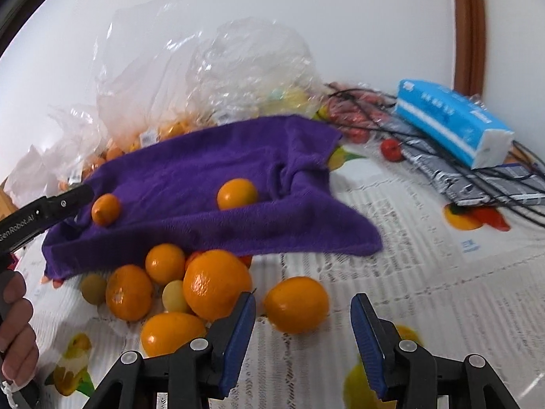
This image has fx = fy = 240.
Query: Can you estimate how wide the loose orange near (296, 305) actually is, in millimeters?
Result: Probably around 35 millimeters.
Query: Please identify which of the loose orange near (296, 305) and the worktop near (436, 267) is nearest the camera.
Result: Closer: the loose orange
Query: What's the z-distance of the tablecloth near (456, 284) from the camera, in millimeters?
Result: Roughly 143 millimeters.
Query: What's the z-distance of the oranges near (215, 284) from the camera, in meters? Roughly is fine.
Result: Close to 0.13 meters.
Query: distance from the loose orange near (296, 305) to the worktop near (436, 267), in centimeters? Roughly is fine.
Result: 11 centimeters
